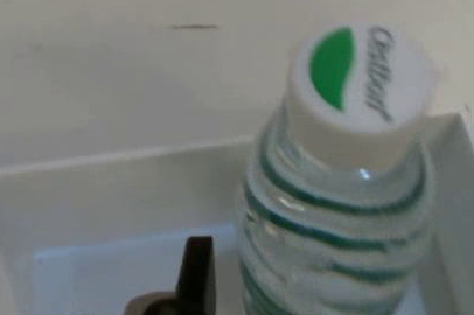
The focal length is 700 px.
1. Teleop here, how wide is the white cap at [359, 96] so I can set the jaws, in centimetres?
about 3.0 centimetres
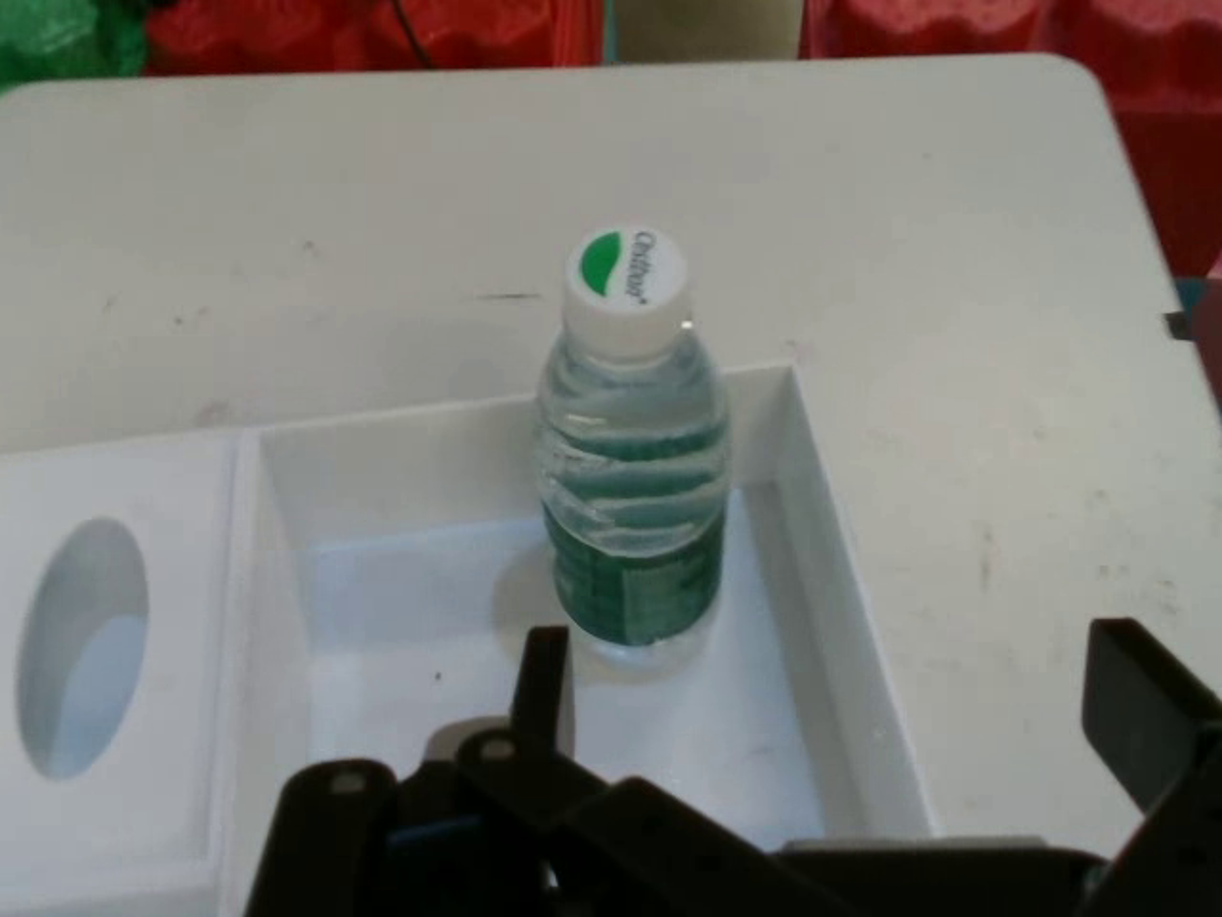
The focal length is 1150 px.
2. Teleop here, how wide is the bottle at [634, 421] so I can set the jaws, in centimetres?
about 5.6 centimetres
